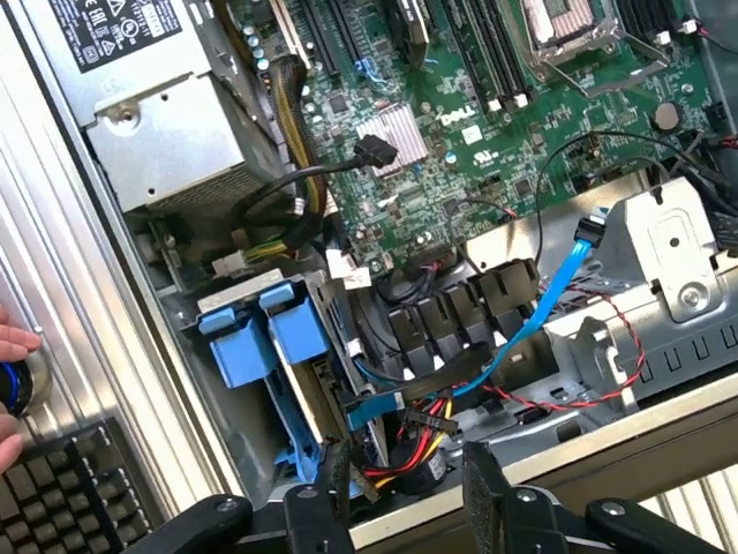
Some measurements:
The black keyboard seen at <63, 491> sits 361 millimetres from the camera.
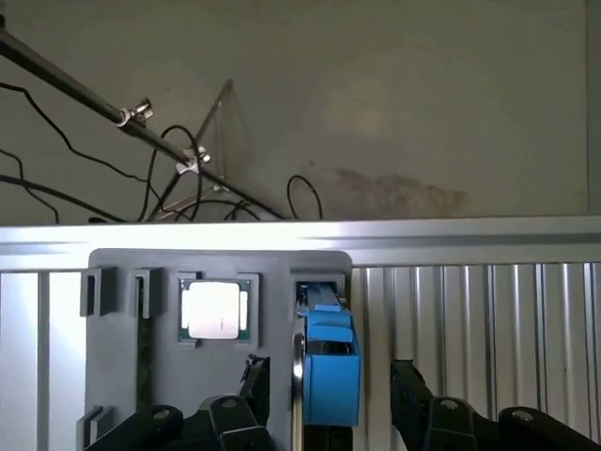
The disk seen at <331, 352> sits 138 millimetres from the camera.
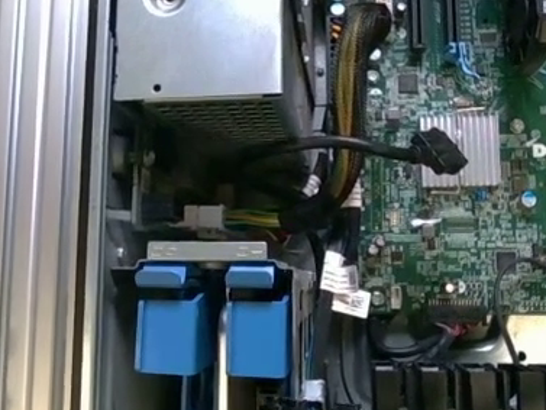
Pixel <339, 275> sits 276 millimetres from the camera.
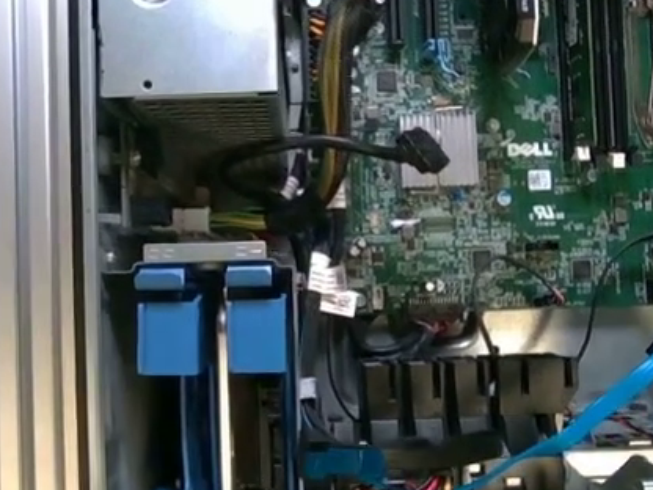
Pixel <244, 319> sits 222 millimetres from the camera.
